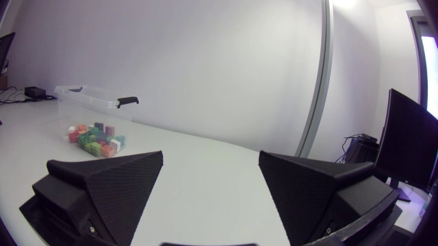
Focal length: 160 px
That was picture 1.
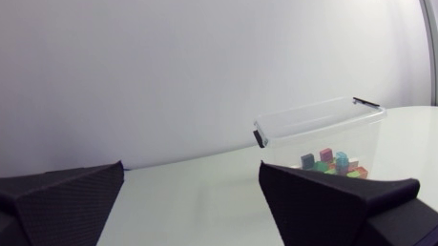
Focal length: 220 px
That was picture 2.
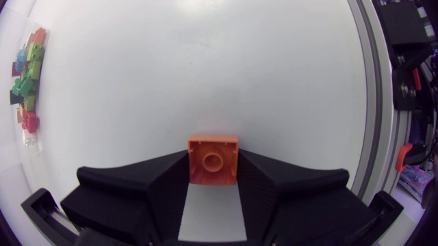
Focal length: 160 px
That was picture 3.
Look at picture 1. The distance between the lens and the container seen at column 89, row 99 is 12 inches.
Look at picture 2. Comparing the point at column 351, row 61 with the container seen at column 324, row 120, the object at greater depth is the point at column 351, row 61.
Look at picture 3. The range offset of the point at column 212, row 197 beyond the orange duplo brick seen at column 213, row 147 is 1 inch.
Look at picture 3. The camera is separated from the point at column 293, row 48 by 4 inches.
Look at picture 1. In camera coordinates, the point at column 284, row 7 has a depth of 28 inches.
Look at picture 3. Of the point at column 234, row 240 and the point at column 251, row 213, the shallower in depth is the point at column 251, row 213.
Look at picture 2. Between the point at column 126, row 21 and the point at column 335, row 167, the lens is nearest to the point at column 335, row 167.
